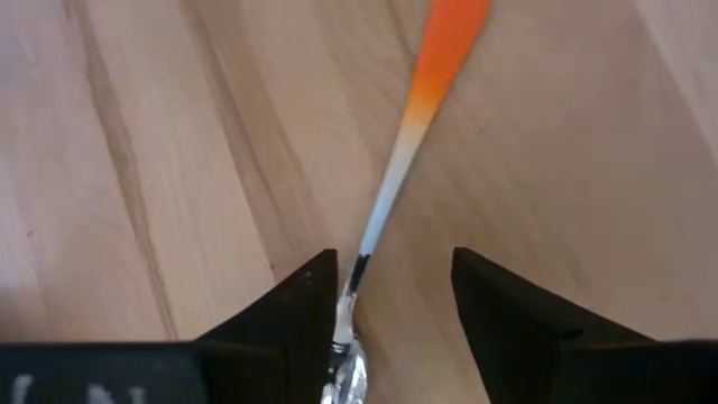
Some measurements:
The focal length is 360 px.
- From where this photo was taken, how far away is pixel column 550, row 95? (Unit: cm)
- Estimated at 11 centimeters.
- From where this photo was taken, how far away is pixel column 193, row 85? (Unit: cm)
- Estimated at 14 centimeters.
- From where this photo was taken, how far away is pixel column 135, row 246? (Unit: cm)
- Estimated at 14 centimeters.
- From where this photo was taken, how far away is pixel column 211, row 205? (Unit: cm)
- Estimated at 13 centimeters.
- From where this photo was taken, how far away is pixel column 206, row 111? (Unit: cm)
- Estimated at 13 centimeters.
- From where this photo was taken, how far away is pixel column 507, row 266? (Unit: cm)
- Estimated at 11 centimeters.
